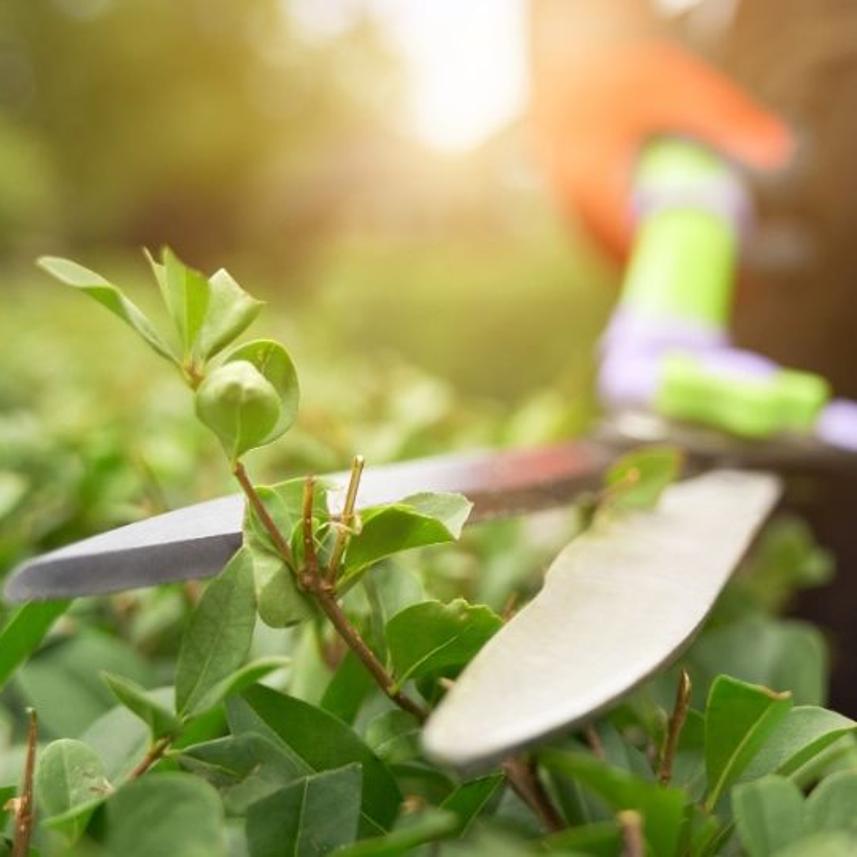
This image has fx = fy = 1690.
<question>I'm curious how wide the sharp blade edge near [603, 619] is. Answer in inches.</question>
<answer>1.4</answer>
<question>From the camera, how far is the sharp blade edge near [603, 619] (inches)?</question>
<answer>16.2</answer>
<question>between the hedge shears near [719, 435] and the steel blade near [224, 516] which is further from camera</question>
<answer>hedge shears</answer>
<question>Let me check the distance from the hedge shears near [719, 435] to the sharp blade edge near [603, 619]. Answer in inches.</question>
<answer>10.1</answer>
